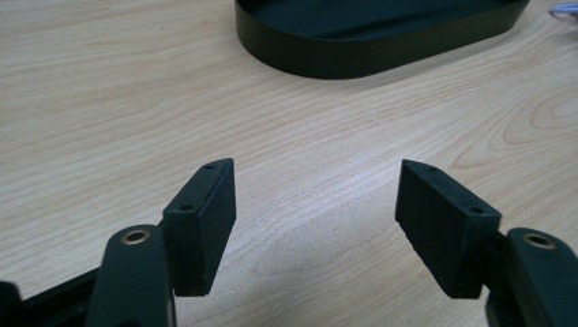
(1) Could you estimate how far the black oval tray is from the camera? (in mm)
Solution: 193
